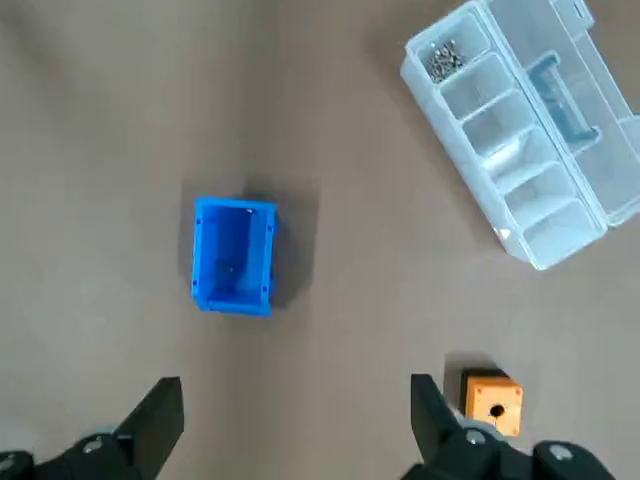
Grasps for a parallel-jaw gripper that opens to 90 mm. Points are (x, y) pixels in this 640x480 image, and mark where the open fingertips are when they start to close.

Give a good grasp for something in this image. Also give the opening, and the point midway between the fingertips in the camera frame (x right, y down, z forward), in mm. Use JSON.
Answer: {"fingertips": [[257, 243], [287, 245]], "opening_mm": 46, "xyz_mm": [-73, 4, 581]}

